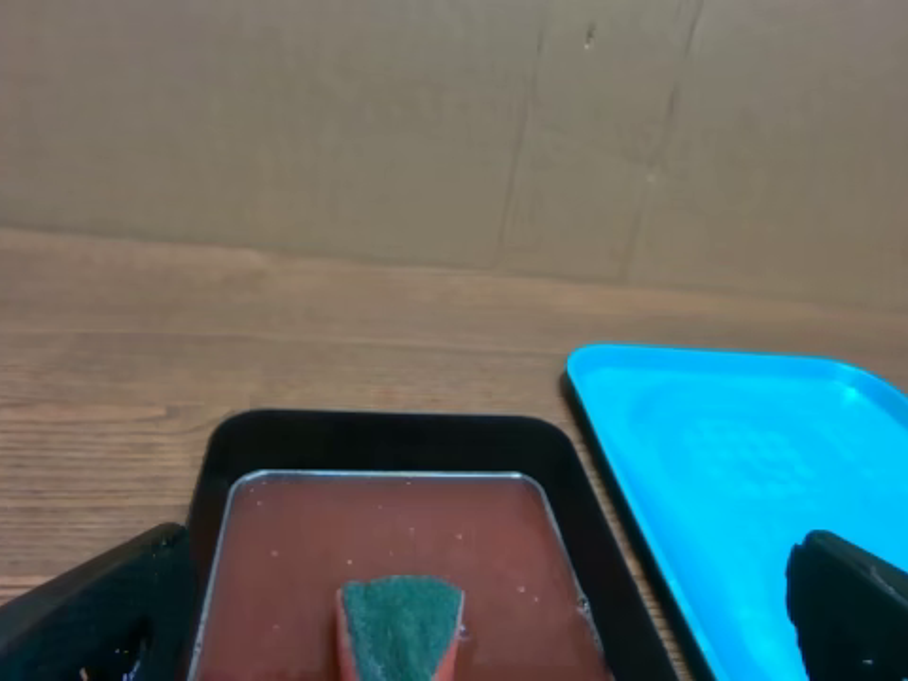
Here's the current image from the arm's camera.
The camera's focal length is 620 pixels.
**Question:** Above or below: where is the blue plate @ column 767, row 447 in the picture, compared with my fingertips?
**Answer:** above

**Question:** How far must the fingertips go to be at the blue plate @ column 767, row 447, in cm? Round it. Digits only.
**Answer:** 40

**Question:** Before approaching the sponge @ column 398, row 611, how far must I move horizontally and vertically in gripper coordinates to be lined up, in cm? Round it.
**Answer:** left: 4 / down: 13

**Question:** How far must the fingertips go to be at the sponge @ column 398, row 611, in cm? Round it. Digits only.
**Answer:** 17

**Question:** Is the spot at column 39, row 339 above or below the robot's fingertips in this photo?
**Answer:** above

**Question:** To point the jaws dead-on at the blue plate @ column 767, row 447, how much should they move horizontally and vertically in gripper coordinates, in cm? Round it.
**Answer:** right: 20 / down: 19

